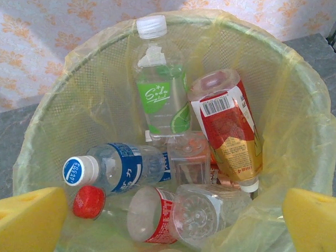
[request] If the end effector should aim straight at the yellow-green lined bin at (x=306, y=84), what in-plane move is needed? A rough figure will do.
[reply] 106 mm to the right, 19 mm up.
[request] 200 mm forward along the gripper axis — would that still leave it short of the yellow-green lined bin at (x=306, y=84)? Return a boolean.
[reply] False
